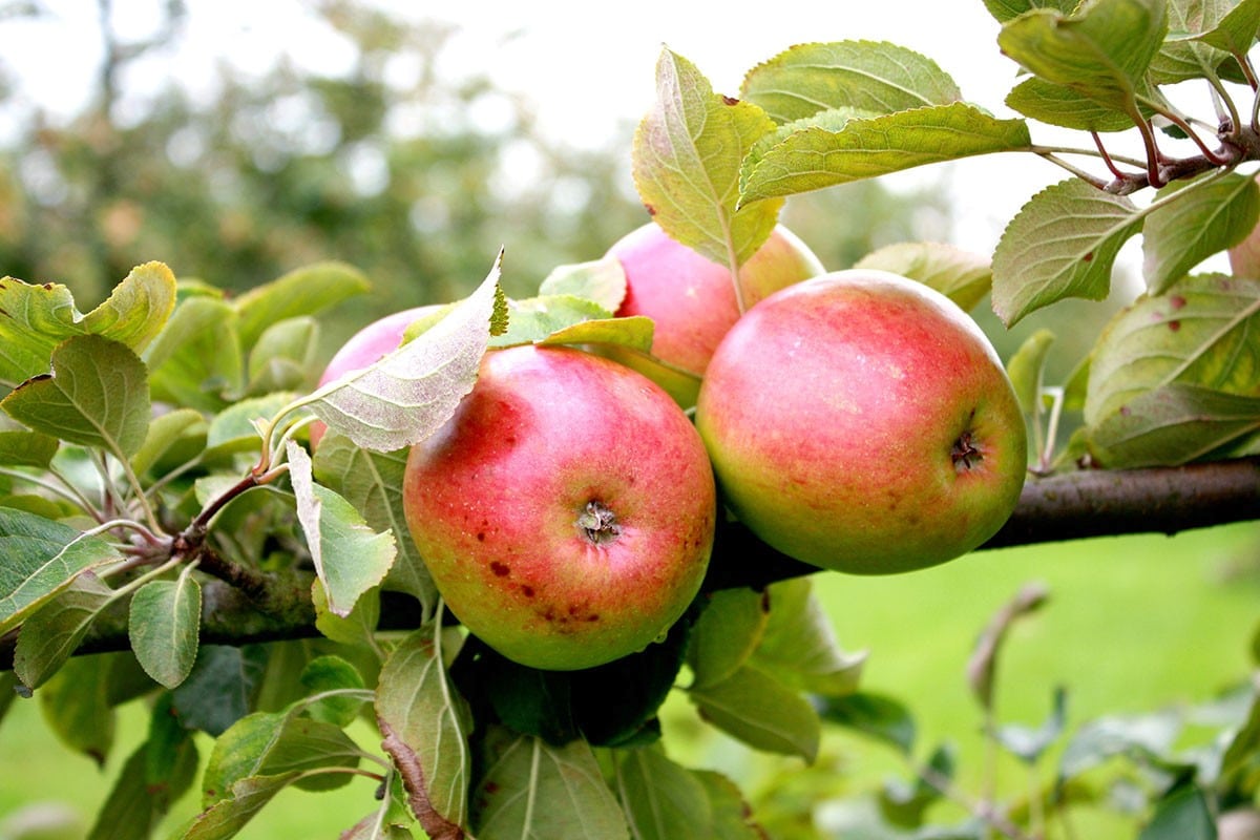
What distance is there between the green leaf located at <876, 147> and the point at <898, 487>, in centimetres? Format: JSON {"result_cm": 7.7}
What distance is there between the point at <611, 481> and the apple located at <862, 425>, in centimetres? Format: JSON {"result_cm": 6.0}
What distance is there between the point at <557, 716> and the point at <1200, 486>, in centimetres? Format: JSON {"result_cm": 18.4}
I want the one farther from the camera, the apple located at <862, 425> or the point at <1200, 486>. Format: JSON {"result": "point at <1200, 486>"}
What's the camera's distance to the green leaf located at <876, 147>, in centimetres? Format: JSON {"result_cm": 36.0}
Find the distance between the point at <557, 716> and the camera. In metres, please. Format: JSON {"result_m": 0.399}
